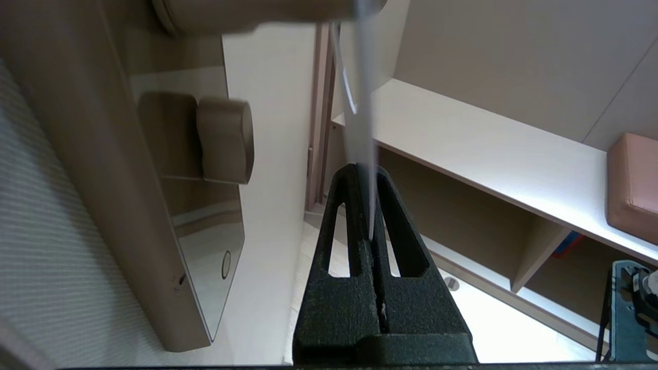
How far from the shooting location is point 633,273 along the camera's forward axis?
565 mm

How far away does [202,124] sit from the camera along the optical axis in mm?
128

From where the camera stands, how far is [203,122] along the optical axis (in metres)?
0.13

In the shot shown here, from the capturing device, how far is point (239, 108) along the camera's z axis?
0.13m
